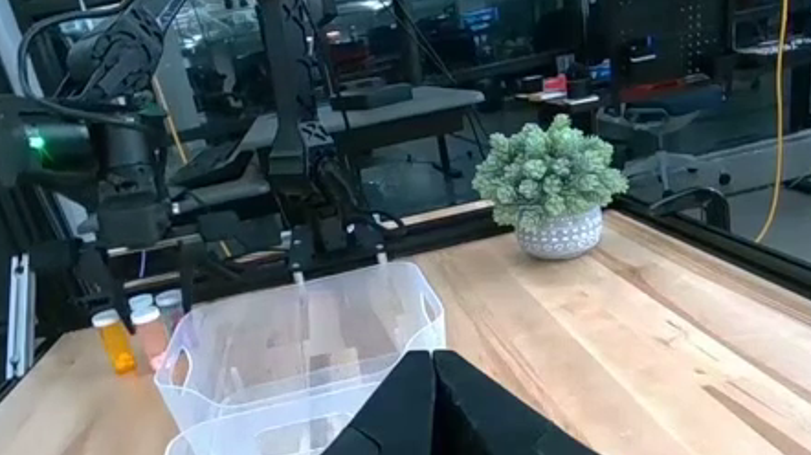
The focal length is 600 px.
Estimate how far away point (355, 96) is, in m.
1.211
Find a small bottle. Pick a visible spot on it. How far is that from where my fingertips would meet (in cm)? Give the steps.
Where the fingertips would meet: at (438, 373), depth ≈ 10.9 cm
Small bottle: at (105, 320), depth ≈ 57.3 cm
Ahead = object depth - fingertip depth = 57.3 - 10.9 = 46.4 cm
Right of the fingertips ≈ -27.5 cm
Down from the fingertips ≈ 2.8 cm
Straight-line distance = sqrt(ahead^2 + right^2 + down^2) = sqrt(46.4^2 + (-27.5)^2 + 2.8^2) = 54.0 cm
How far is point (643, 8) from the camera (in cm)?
211.8
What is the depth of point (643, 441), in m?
0.350
